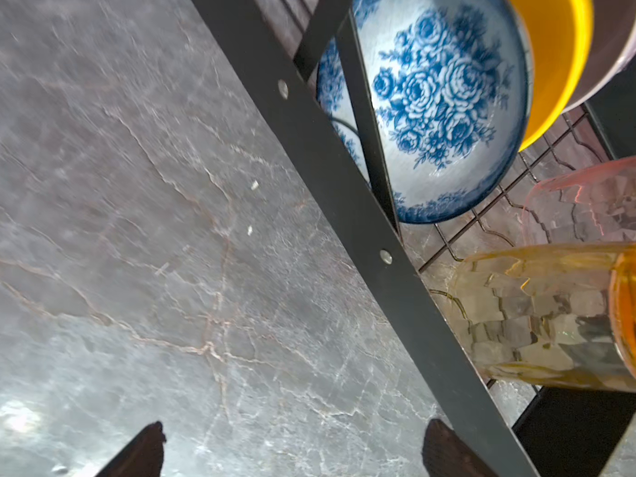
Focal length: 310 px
Question: Suppose a check flags an error unless the amber tumbler @ (584, 318) sits left of the gripper from the camera's view. Would the check pass?
Answer: no

Question: Scanning the photo from its right edge to its left, does the centre come before or after the amber tumbler @ (584, 318)?
Answer: after

